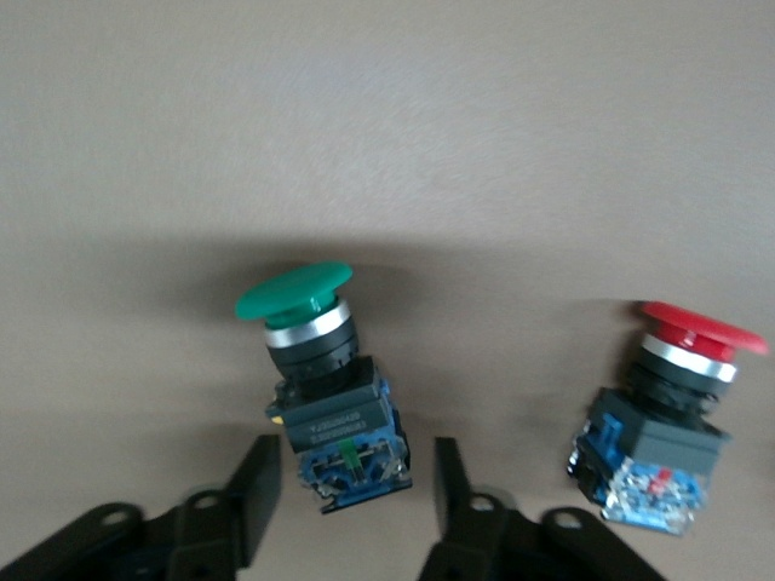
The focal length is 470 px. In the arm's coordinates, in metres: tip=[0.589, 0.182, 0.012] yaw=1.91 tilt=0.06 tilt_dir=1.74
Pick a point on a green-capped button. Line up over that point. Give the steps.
Green-capped button: at (316, 387)
Spot straight below the gripper: (359, 462)
Error right in the picture ≈ -0.013 m
Error up in the picture ≈ 0.031 m
Picture right, in the arm's axes = (cos(yaw), sin(yaw)) = (cos(1.91), sin(1.91)) = (-0.333, 0.943)
Picture up, in the arm's axes = (-sin(yaw), cos(yaw)) = (-0.943, -0.333)
Move = error right × picture right + error up × picture up = -0.013 × (-0.333, 0.943) + 0.031 × (-0.943, -0.333) = (-0.025, -0.023) m
New position = tip + move = (0.589, 0.182) + (-0.025, -0.023) = (0.564, 0.159) m
Distance to move = √((-0.025)² + (-0.023)²) = 0.034 m
Already lined up (within 0.02 m)? 0.034 ≥ 0.02, so no
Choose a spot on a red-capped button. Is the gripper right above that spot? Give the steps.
Red-capped button: at (669, 412)
Spot straight below the gripper: (359, 462)
Error right in the picture ≈ 0.110 m
Error up in the picture ≈ 0.015 m
Picture right, in the arm's axes = (cos(yaw), sin(yaw)) = (cos(1.91), sin(1.91)) = (-0.333, 0.943)
Picture up, in the arm's axes = (-sin(yaw), cos(yaw)) = (-0.943, -0.333)
Move = error right × picture right + error up × picture up = 0.110 × (-0.333, 0.943) + 0.015 × (-0.943, -0.333) = (-0.051, 0.099) m
New position = tip + move = (0.589, 0.182) + (-0.051, 0.099) = (0.538, 0.281) m
Distance to move = √((-0.051)² + 0.099²) = 0.111 m
Lined up (within 0.02 m)? 0.111 ≥ 0.02, so no
